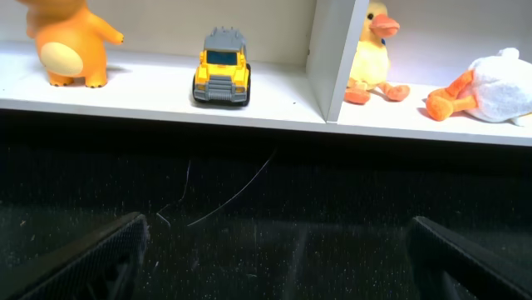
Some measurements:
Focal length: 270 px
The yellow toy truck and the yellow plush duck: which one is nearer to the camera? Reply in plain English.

The yellow toy truck is nearer.

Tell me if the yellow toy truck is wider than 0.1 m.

no

